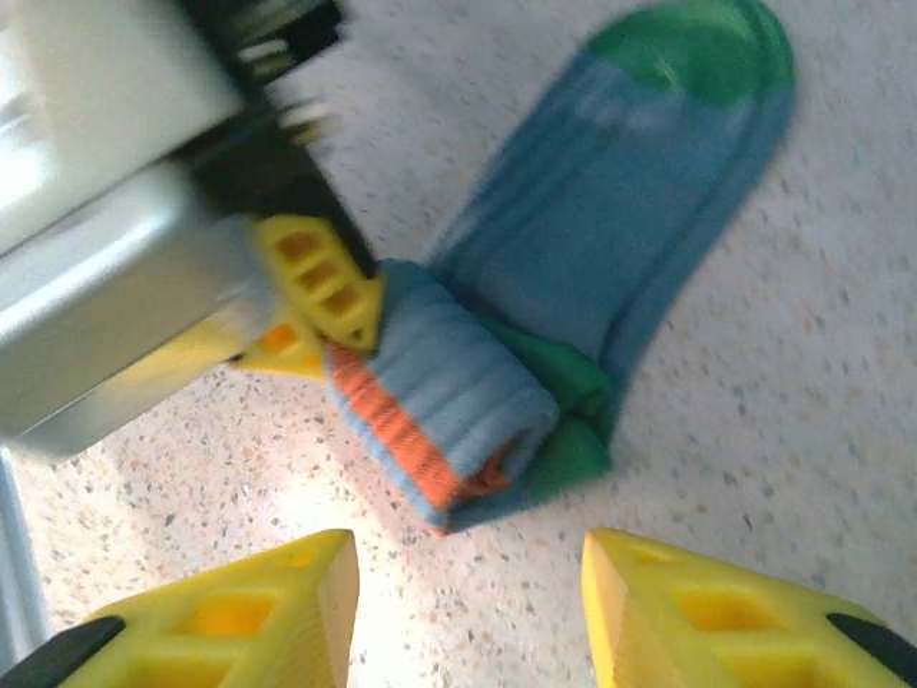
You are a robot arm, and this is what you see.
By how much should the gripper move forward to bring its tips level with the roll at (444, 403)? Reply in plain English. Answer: Moving straight along its axis, the tool tip reaches the level of the roll at (444, 403) after 0.061 m.
